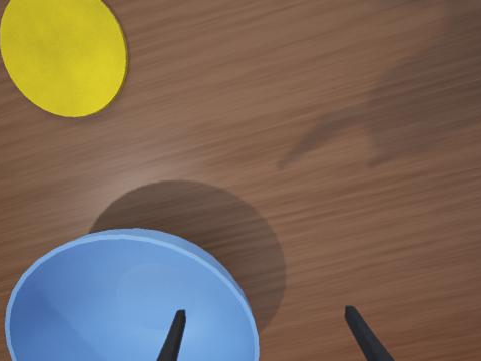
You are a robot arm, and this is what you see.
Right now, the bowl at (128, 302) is 6.9 inches from the gripper tips.
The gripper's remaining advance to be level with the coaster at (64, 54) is 4.3 inches.
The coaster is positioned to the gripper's left.
